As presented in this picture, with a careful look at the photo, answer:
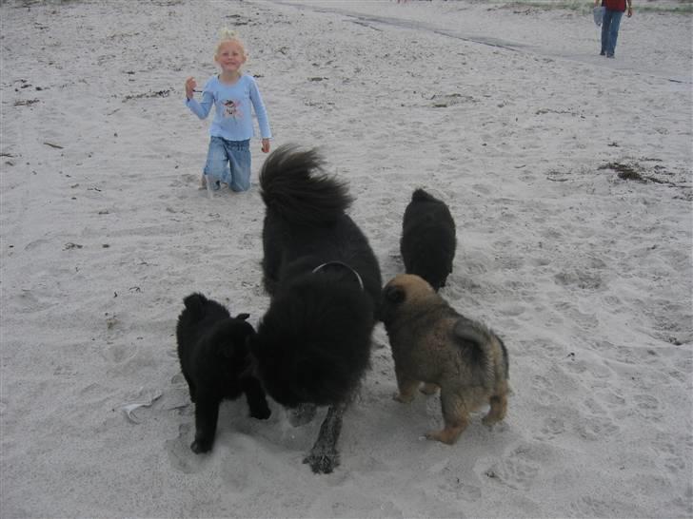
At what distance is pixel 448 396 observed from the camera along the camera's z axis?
9.50 ft

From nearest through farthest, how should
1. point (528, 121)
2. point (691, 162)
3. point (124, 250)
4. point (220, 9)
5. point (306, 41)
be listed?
1. point (124, 250)
2. point (691, 162)
3. point (528, 121)
4. point (306, 41)
5. point (220, 9)

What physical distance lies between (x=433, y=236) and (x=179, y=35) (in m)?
12.9

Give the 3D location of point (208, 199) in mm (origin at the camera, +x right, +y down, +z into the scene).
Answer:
(-1565, -688, 6062)

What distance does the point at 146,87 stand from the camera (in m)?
10.2

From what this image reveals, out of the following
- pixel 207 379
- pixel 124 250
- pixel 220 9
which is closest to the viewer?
pixel 207 379

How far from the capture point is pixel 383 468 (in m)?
2.85

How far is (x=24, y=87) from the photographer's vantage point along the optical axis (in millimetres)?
10047

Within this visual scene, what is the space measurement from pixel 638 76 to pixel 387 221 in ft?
27.9

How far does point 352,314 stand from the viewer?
237 cm

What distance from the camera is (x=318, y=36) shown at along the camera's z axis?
1503cm

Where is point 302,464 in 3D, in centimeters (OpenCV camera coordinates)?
(-24, 109, 284)

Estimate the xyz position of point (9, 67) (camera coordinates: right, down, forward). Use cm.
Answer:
(-728, -415, 1152)

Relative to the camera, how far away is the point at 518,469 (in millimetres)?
2822

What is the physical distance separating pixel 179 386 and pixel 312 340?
1.58 m

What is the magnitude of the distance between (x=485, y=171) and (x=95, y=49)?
35.8 feet

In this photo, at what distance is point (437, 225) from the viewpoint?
4.30 metres

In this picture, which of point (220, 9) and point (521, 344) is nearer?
point (521, 344)

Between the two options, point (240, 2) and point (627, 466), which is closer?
point (627, 466)

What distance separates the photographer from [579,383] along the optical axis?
3.36m

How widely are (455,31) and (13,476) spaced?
18.2 meters

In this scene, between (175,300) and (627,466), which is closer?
(627,466)

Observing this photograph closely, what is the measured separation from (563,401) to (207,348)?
2.13 metres
